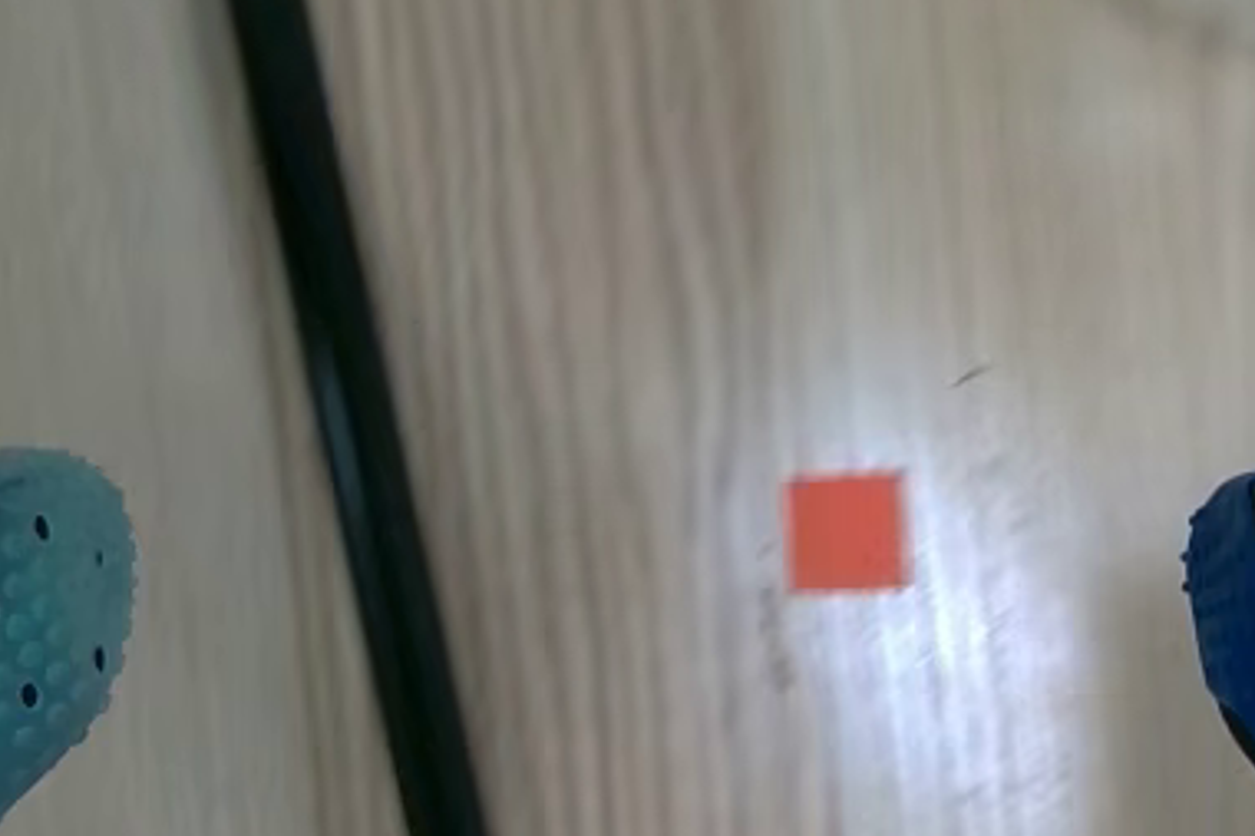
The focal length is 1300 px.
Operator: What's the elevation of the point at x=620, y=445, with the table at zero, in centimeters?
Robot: 0.0 cm.
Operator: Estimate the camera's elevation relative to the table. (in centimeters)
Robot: 19.8 cm.
